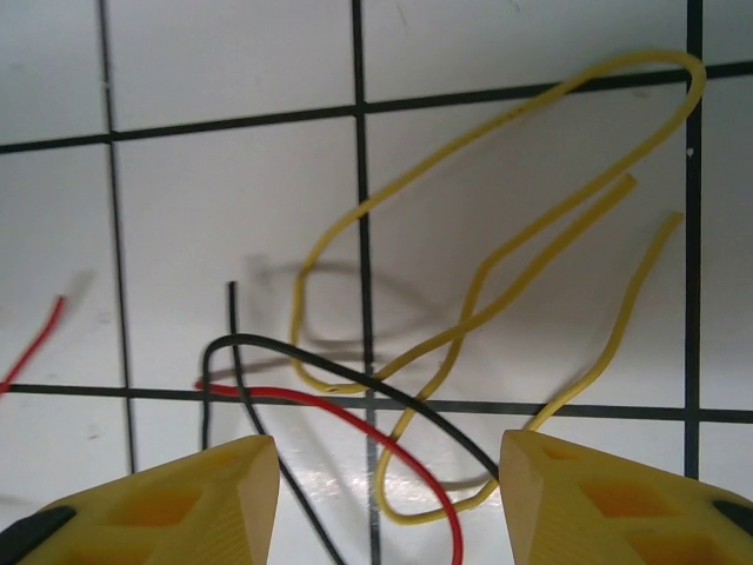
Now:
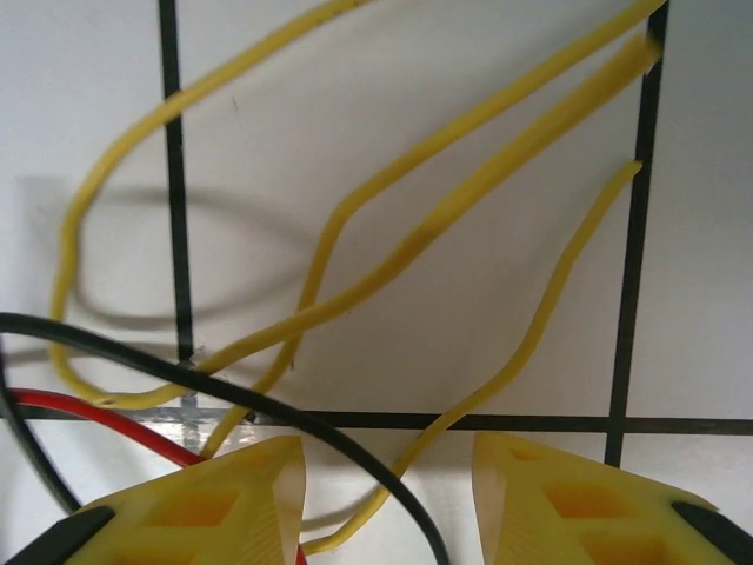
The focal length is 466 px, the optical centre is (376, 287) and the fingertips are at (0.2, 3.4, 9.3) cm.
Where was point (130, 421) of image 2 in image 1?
[335, 406]
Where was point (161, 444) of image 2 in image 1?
[355, 421]
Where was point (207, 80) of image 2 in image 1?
[385, 190]
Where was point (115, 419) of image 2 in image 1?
[329, 403]
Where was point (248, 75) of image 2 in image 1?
[411, 185]
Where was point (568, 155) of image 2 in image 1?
[627, 213]
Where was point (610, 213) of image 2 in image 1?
[663, 252]
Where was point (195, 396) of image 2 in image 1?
[373, 390]
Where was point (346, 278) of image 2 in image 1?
[483, 305]
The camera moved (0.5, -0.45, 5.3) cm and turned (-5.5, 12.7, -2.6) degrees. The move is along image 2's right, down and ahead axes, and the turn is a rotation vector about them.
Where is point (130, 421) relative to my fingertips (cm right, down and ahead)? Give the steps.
In image 1: (335, 406)
Lens distortion: small
Corrected for the turn = (335, 406) rotated by (5.5, -12.7, 2.6) degrees = (224, 359)
Parallax in x = 224 − 130 = 94 px
Pixels from centre = 224 − 376 = -152 px
Depth = (focal length × move right − pixels from centre × move ahead) ÷ parallax = (466 × 0.5 − (-152) × 5.3) ÷ 94 = (233 − (-805.6)) ÷ 94 = 1038.6 ÷ 94 = 11.0 cm
Right of the camera = (x − centre x) × depth ÷ focal length = (130 − 376) × 11.0 ÷ 466 = -5.8 cm
Down from the camera = (y − centre y) × depth ÷ focal length = (421 − 287) × 11.0 ÷ 466 = 3.2 cm
Offset = (right, down, depth) − fingertips = (-5.8, 3.2, 11.0) − (0.2, 3.4, 9.3) = (-6.0, -0.2, 1.7) cm
Between the fingers? no
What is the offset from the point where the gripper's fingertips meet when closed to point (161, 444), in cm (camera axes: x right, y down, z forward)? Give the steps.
In image 1: (355, 421)
Lens distortion: small
Corrected for the turn = (355, 421) rotated by (5.5, -12.7, 2.6) degrees = (245, 374)
Parallax in x = 245 − 161 = 84 px
Pixels from centre = 245 − 376 = -131 px
Depth = (focal length × move right − pixels from centre × move ahead) ÷ parallax = (466 × 0.5 − (-131) × 5.3) ÷ 84 = (233 − (-694.3)) ÷ 84 = 927.3 ÷ 84 = 11.0 cm
Right of the camera = (x − centre x) × depth ÷ focal length = (161 − 376) × 11.0 ÷ 466 = -5.1 cm
Down from the camera = (y − centre y) × depth ÷ focal length = (444 − 287) × 11.0 ÷ 466 = 3.7 cm
Offset = (right, down, depth) − fingertips = (-5.1, 3.7, 11.0) − (0.2, 3.4, 9.3) = (-5.3, 0.3, 1.7) cm
Between the fingers? no
